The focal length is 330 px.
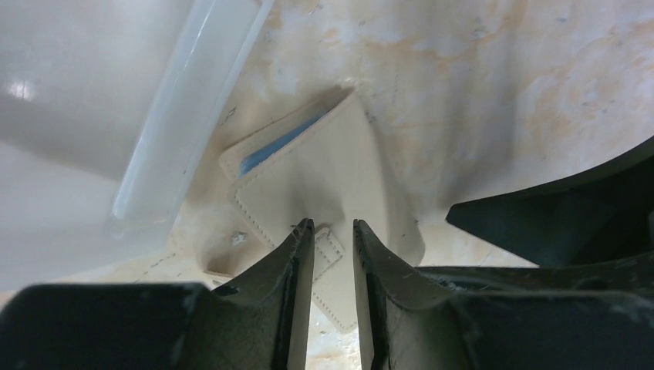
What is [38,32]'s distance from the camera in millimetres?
126

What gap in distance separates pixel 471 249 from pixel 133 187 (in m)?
0.209

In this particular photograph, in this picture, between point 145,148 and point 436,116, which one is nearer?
point 145,148

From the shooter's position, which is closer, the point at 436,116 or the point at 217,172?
the point at 217,172

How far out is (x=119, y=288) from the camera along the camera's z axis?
0.033 meters

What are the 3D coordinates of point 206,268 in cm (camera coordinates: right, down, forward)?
(-6.8, 4.5, 17.9)

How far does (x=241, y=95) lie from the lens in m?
0.156

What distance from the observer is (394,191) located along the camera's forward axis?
7.38 inches

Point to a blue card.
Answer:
(280,143)

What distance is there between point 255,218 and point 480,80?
0.147 metres

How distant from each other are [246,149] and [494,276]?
0.406ft

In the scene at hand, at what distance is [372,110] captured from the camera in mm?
178

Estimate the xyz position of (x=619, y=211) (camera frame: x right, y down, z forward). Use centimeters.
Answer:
(13.4, 1.2, 15.4)

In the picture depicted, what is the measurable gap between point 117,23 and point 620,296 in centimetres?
17.0

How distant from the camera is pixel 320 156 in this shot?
153 mm

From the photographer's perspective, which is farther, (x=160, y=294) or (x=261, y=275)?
(x=261, y=275)

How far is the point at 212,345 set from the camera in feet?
0.144

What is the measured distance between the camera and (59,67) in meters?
0.131
